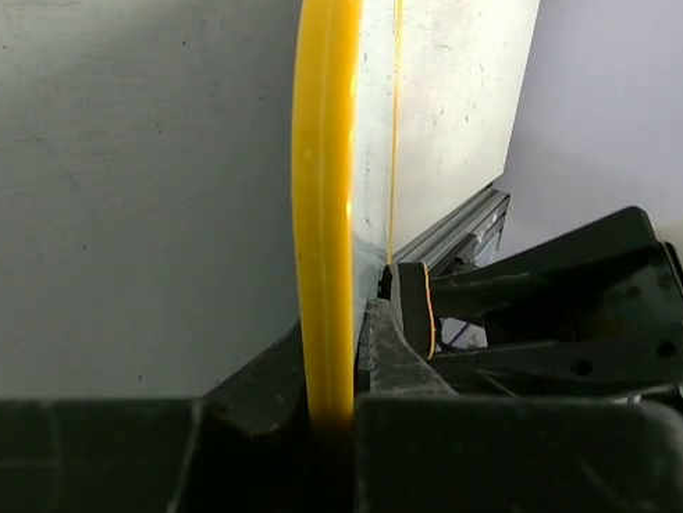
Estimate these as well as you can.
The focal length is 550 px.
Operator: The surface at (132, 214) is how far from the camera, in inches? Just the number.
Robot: 7.1
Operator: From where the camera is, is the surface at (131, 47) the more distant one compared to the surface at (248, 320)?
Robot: Nope.
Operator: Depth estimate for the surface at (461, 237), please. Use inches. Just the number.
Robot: 24.1
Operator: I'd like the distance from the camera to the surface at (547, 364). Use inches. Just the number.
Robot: 9.0
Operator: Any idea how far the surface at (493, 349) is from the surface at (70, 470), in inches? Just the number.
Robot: 8.8
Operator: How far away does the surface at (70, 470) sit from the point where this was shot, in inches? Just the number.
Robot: 1.3
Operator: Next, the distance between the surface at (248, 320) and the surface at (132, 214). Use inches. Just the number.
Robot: 3.7
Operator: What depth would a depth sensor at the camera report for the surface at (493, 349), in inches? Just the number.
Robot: 9.4
